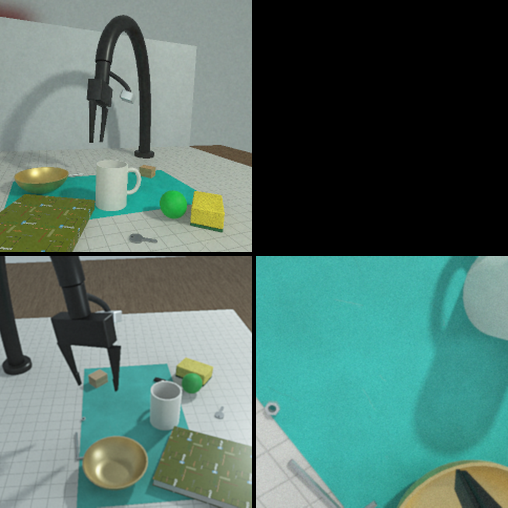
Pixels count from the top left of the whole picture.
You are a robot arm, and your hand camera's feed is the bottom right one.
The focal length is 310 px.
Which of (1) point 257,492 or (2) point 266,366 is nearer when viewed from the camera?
(2) point 266,366

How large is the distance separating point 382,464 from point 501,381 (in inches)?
5.00

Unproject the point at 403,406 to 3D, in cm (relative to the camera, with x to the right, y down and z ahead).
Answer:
(1.8, 2.1, 26.3)

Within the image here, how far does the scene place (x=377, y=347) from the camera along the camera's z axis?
0.244m

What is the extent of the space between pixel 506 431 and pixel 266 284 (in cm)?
23.6

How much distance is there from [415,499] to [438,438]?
6.0 centimetres

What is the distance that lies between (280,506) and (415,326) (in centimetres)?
19.1

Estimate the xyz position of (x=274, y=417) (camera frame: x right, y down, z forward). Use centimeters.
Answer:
(-8.4, 2.8, 24.5)

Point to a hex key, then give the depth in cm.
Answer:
(318, 488), 26.5 cm

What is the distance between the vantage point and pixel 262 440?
0.249 meters

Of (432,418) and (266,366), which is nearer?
(266,366)

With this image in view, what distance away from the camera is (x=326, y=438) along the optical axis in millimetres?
258

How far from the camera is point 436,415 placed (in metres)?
0.271

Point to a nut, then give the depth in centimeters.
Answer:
(272, 411), 24.0 centimeters

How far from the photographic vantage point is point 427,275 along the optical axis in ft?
0.774

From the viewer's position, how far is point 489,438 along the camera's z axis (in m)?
0.287

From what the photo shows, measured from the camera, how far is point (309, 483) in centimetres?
26.1

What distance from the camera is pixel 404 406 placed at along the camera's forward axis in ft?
0.862
